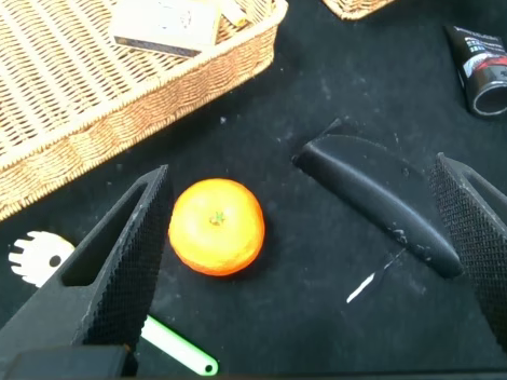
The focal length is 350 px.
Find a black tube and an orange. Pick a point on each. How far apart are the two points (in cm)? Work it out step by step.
Black tube: pixel (485, 66), depth ≈ 36.5 cm
Orange: pixel (217, 221), depth ≈ 25.2 cm
Gap across the image ≈ 30.5 cm
Depth gap = 36.5 - 25.2 = 11.3 cm
Straight-line distance = √(gap across the image² + depth gap²) = √(30.5² + 11.3²) = 32.5 cm
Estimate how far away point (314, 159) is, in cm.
30.5
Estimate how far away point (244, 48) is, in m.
0.307
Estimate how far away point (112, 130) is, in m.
0.279
